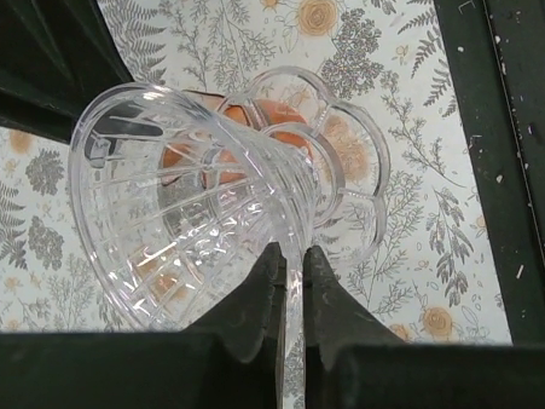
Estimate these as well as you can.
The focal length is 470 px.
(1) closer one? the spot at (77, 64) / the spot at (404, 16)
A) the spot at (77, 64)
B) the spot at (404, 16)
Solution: A
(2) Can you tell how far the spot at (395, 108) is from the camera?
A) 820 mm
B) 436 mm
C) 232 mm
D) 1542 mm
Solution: B
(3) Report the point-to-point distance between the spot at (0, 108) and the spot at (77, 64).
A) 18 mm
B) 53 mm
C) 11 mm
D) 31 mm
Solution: D
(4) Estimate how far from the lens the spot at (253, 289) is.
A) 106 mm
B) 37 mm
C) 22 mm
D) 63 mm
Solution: A
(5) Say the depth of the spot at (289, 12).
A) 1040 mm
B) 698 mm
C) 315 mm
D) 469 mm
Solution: D
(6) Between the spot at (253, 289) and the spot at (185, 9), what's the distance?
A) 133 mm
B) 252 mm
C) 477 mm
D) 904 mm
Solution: C
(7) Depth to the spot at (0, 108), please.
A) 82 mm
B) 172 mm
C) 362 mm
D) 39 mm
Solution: B
